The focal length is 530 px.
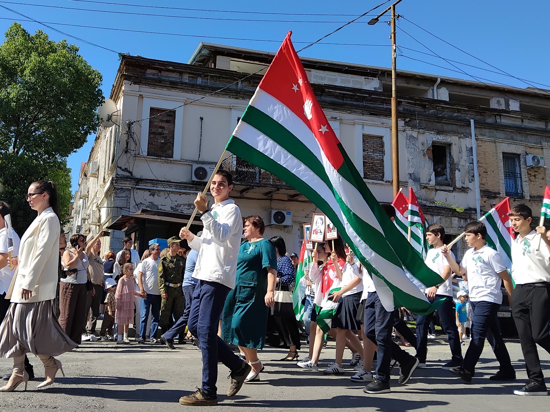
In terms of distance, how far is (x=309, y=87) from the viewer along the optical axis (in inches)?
219

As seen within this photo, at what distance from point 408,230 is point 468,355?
3.41 meters

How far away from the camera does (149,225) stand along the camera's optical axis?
17.9 m

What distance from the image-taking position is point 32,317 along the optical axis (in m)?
4.89

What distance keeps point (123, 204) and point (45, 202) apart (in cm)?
1526

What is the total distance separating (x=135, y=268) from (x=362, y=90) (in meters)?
15.5

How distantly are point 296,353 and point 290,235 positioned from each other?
14122mm

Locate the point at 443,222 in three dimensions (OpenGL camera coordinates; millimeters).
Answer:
(7777, -779, -24472)

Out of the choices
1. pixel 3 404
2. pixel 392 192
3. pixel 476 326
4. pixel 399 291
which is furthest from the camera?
pixel 392 192

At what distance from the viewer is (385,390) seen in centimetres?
550

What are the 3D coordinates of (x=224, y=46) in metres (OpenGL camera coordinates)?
(-2.27, 7.11, -23.56)

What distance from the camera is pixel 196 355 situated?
854 centimetres

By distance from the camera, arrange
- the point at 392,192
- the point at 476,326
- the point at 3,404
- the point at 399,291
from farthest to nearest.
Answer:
the point at 392,192 → the point at 476,326 → the point at 399,291 → the point at 3,404

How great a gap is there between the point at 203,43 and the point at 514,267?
64.8 feet

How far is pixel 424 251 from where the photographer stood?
11.2 metres

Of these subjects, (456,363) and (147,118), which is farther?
(147,118)

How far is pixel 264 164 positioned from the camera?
5.34 m

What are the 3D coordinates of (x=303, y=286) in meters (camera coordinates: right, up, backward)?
(0.49, -1.36, -8.99)

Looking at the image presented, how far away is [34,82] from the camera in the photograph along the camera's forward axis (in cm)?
1968

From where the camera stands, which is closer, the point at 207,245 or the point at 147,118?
the point at 207,245

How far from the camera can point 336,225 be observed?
17.7ft

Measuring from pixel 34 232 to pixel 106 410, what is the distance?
1.87 metres

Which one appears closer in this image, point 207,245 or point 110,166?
point 207,245
